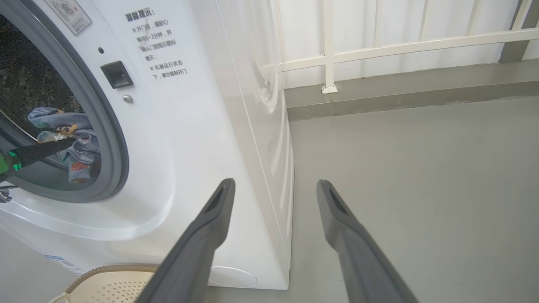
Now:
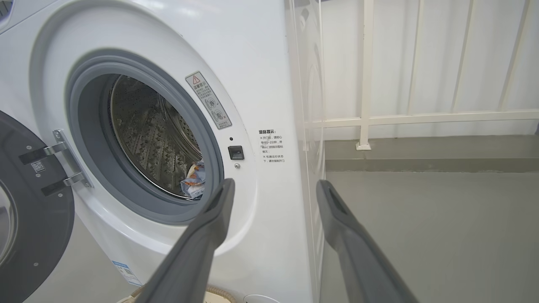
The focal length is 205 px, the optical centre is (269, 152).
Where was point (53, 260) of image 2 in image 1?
out of view
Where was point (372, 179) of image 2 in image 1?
[340, 123]
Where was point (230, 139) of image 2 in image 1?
[100, 51]
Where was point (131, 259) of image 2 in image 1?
[60, 250]
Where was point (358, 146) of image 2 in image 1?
[324, 89]
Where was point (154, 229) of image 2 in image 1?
[69, 212]
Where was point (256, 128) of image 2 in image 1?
[121, 13]
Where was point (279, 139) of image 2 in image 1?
[165, 26]
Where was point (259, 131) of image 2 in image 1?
[127, 16]
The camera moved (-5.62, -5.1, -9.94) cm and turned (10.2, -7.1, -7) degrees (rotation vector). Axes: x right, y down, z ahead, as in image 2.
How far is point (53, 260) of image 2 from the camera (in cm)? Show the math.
In image 1: out of view, so can't triangulate
Estimated depth ≈ 40.4 cm
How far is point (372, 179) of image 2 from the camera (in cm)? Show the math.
In image 1: (340, 123)
Lens distortion: small
Corrected for the turn = (340, 123) rotated by (-10.2, 7.1, 7) degrees = (370, 170)
Shift in y = 170 − 179 = -9 px, too small to triangulate
Estimated depth ≈ 96.1 cm
